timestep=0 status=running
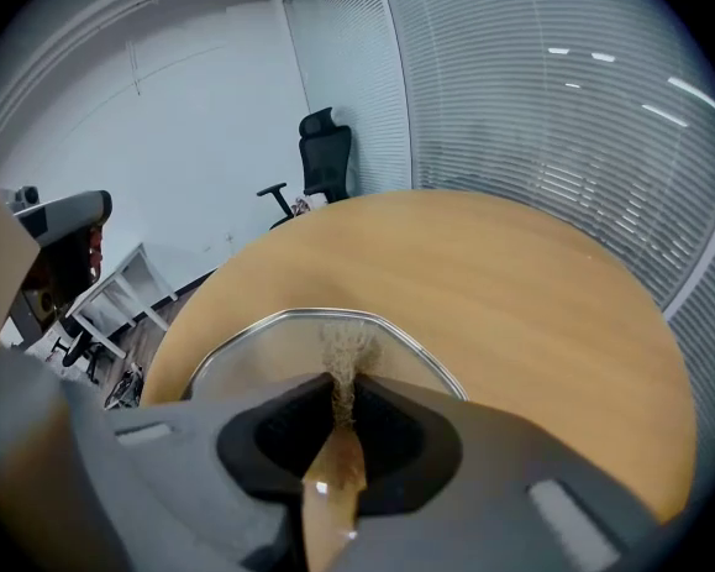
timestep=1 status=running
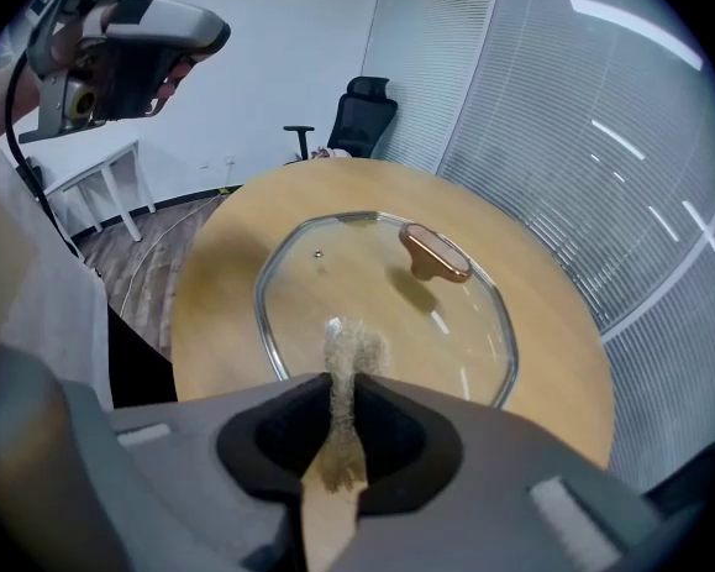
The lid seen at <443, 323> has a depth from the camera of 8 inches.
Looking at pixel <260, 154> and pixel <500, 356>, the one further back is pixel <260, 154>.
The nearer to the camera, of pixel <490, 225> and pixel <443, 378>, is pixel <443, 378>.
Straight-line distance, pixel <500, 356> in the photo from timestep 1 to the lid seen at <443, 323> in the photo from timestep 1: 3 inches.
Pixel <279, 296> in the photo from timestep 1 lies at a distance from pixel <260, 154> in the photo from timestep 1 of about 81 inches.
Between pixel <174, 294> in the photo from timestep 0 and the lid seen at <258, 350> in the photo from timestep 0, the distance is 92 inches.
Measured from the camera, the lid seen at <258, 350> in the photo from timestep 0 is 9 inches away.
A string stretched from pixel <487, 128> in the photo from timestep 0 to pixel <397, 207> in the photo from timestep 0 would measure 17 inches.
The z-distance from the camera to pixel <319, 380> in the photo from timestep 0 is 4 inches.
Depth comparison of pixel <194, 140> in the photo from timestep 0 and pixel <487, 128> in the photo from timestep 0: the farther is pixel <194, 140> in the photo from timestep 0.
